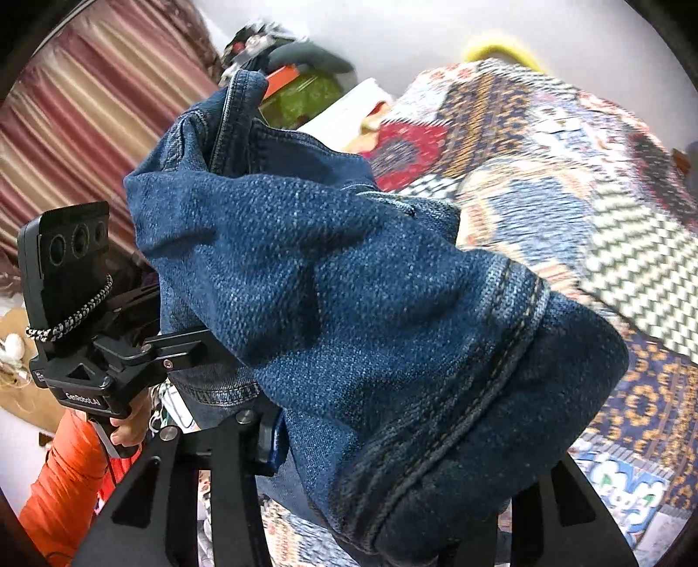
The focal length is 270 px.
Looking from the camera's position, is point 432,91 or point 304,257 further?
point 432,91

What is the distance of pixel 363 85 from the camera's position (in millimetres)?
688

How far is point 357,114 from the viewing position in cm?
67.9

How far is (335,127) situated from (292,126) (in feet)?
2.47

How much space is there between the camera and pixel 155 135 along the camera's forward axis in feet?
3.39

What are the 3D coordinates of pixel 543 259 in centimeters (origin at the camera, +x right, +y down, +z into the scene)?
(17.5, -3.2, 19.9)

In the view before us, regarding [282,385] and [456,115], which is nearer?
[282,385]

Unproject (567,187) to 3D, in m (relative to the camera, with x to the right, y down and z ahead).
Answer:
(0.245, -0.123, 0.213)

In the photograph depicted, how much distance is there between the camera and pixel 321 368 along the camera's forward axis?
6.2 centimetres

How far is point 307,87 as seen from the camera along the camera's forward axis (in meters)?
1.14

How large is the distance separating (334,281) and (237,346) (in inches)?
1.17

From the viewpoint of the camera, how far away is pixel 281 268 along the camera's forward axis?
0.06 m

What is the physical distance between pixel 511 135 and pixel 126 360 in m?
0.51

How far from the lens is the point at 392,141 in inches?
17.56

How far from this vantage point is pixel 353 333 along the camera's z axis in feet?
0.20

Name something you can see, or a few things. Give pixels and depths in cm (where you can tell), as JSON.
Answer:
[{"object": "patterned quilt", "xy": [545, 175], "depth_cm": 23.4}, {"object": "striped curtain", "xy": [87, 131]}]

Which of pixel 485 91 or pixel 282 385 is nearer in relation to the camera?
pixel 282 385

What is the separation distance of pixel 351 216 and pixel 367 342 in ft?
0.10
